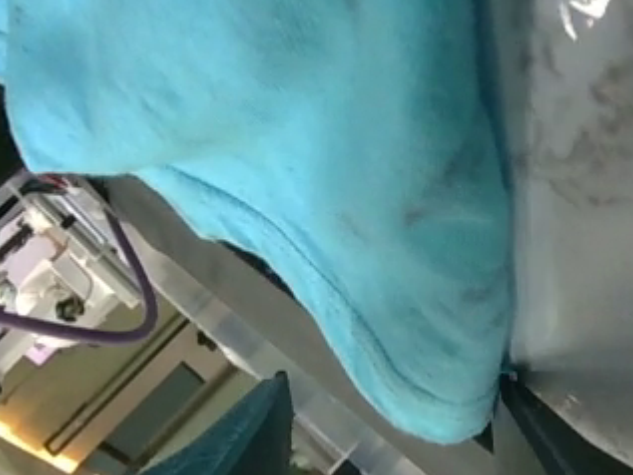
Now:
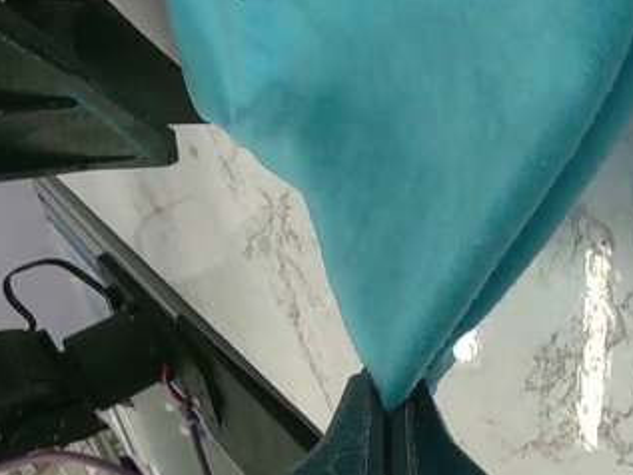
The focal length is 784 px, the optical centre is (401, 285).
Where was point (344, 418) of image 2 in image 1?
on the gripper
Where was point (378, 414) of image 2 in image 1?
on the gripper
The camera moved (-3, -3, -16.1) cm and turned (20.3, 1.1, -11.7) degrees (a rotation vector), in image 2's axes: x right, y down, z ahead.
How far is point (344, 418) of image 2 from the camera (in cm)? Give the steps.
Match in image 1: it moves with the camera, so can't triangulate
Depth ≈ 11.9 cm
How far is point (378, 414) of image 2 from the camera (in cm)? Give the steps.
Match in image 1: it moves with the camera, so can't triangulate
Depth ≈ 12.1 cm
